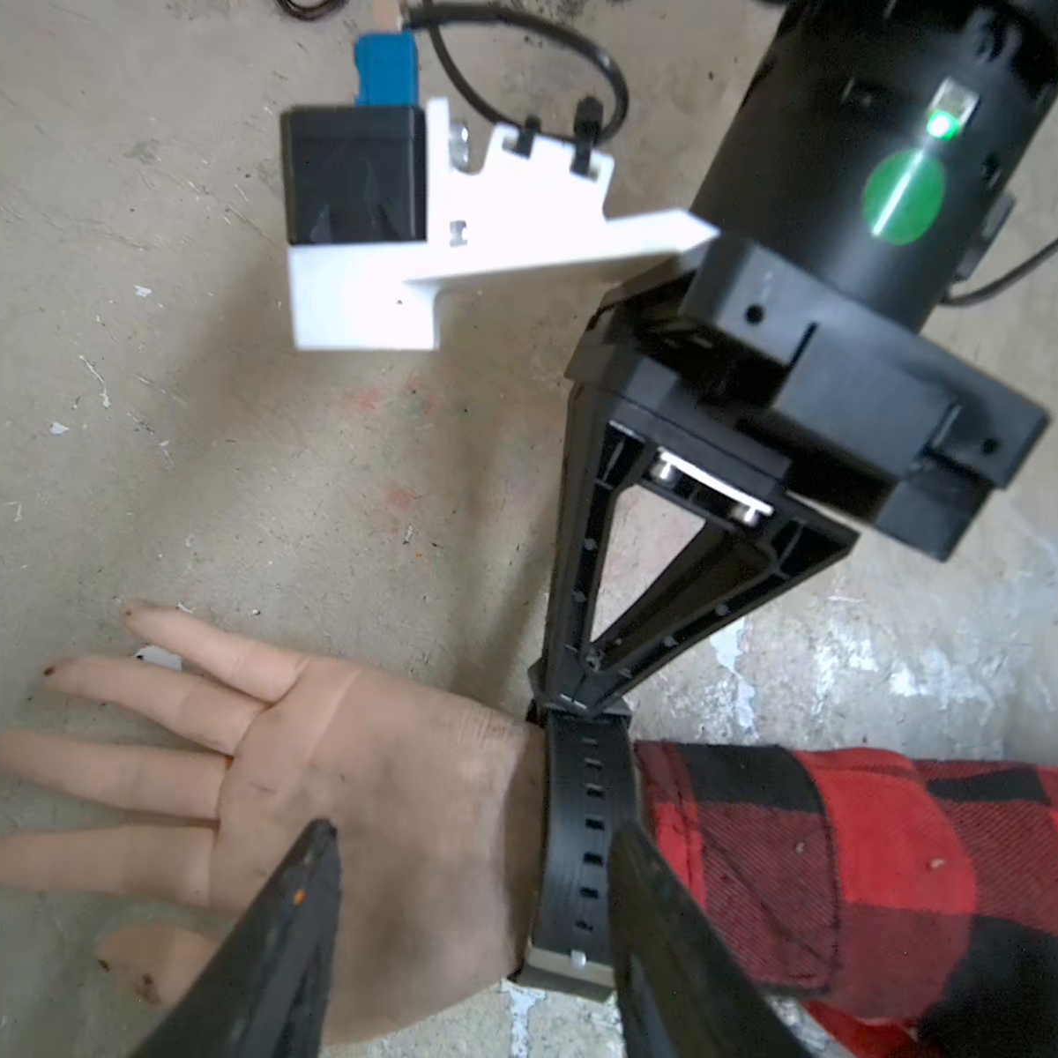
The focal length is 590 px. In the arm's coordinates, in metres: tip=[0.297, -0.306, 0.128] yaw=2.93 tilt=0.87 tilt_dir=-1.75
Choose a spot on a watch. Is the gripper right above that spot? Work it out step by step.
Watch: at (589, 823)
Spot straight below the gripper: (491, 829)
Gap right in the picture ≈ 0.024 m
Gap up in the picture ≈ 0.002 m
Picture right, in the arm's axes = (cos(yaw), sin(yaw)) = (cos(2.93), sin(2.93)) = (-0.978, 0.210)
Picture up, in the arm's axes = (-sin(yaw), cos(yaw)) = (-0.210, -0.978)
Move = gap right × picture right + gap up × picture up = 0.024 × (-0.978, 0.210) + 0.002 × (-0.210, -0.978) = (-0.024, 0.003) m
Target = tip + move = (0.297, -0.306) + (-0.024, 0.003) = (0.273, -0.303) m
Distance to move = √((-0.024)² + 0.003²) = 0.024 m
Lined up (within 0.02 m)? 0.024 ≥ 0.02, so no
